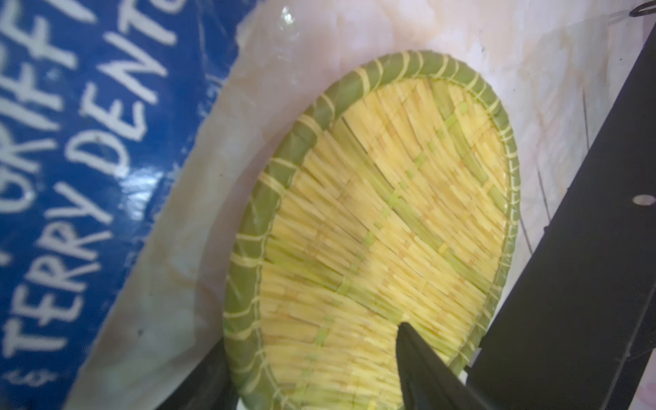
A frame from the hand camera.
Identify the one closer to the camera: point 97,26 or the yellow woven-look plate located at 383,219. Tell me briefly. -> Closer: point 97,26
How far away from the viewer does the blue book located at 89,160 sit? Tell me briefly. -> 5 cm or so.
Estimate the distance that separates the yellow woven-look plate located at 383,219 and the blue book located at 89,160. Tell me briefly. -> That's roughly 11 cm.
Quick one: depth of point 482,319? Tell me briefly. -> Estimated at 17 cm.
